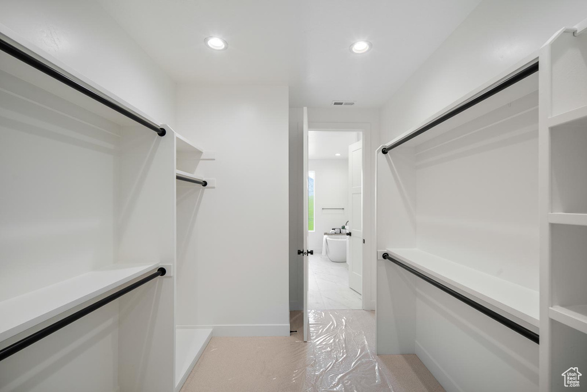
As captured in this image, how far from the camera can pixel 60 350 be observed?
113 cm

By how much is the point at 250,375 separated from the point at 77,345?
112cm

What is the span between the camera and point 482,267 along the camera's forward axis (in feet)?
4.34

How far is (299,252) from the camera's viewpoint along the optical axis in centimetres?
219

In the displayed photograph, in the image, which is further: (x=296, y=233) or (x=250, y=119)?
(x=296, y=233)

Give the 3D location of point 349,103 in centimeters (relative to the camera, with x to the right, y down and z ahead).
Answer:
(67, -110, 280)

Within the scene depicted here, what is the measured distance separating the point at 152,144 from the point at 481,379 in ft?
7.84

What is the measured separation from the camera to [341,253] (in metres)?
5.38

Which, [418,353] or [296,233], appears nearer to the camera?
[418,353]

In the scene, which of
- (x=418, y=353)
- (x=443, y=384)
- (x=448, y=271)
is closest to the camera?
(x=448, y=271)

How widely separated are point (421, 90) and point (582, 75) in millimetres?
1491

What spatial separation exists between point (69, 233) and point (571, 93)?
2.04m

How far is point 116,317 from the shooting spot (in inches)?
58.8

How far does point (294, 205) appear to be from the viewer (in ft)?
9.62

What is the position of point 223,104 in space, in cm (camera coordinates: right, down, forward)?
(-69, -90, 233)

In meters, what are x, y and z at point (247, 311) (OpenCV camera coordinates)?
(-0.45, 1.13, 2.30)

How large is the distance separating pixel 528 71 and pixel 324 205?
19.4 ft

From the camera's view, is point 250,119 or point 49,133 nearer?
point 49,133

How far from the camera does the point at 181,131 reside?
2.32 metres

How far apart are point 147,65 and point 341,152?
462 cm

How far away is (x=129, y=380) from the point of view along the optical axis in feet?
4.95

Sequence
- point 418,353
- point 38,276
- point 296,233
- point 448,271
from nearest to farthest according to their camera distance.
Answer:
point 38,276, point 448,271, point 418,353, point 296,233

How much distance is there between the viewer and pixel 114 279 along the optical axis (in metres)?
1.13
